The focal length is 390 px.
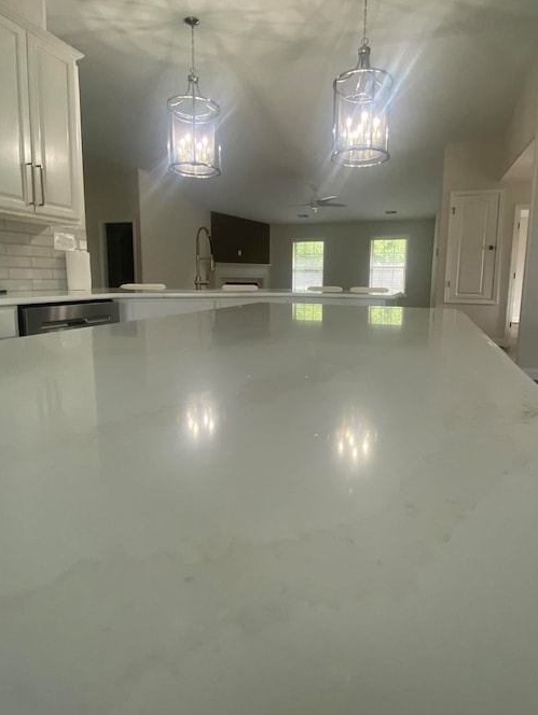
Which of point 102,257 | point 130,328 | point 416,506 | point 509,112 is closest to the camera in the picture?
point 416,506

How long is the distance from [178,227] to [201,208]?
831mm

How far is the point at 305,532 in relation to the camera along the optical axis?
210 mm

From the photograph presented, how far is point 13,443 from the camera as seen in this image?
13.0 inches

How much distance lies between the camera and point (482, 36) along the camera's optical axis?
8.67 ft

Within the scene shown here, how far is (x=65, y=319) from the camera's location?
85.4 inches

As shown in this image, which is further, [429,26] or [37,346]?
[429,26]

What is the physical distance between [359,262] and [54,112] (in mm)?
7340

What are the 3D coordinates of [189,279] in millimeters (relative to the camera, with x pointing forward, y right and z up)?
(6534, -1321, 1337)

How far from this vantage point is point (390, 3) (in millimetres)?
2337

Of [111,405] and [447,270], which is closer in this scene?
[111,405]

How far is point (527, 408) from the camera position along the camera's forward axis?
38 cm

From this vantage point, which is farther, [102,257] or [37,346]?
[102,257]

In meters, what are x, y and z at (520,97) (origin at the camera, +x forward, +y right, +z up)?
(3.31, 2.38, 2.47)

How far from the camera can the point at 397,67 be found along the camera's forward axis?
3.05 metres

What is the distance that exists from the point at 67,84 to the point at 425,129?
3464 millimetres

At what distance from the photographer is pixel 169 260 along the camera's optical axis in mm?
6040

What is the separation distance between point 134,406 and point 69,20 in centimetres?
354

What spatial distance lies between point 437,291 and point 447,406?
15.9ft

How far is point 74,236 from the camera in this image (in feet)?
8.90

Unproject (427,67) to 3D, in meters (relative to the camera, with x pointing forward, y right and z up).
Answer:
(3.01, 1.35, 2.48)

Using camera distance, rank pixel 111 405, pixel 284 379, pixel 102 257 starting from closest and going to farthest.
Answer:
1. pixel 111 405
2. pixel 284 379
3. pixel 102 257

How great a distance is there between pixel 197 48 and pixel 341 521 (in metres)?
3.78
